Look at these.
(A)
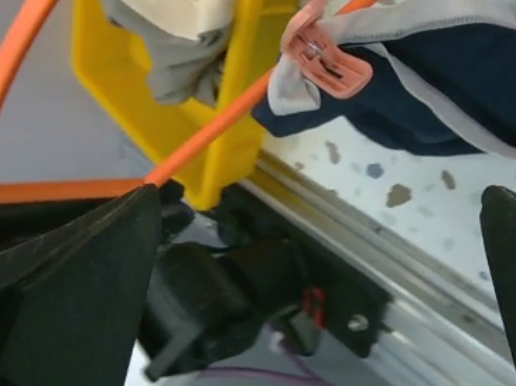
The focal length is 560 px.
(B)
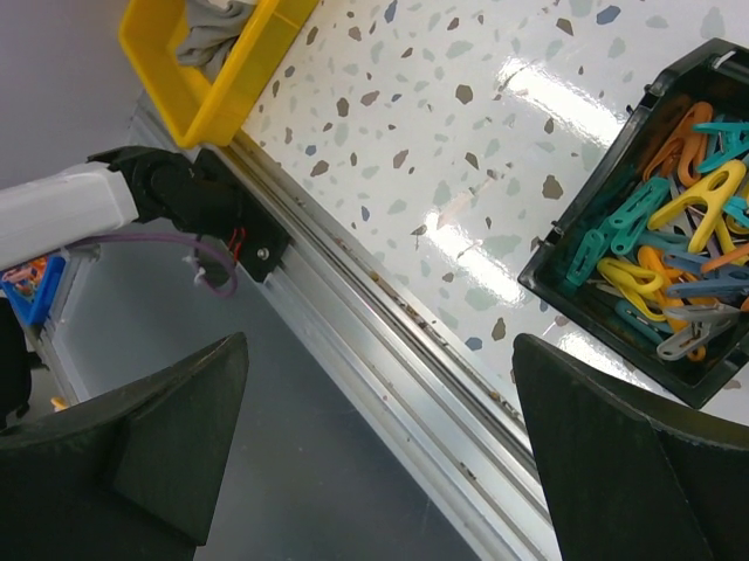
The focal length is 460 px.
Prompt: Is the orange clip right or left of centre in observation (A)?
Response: right

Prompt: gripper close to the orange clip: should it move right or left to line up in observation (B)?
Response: right

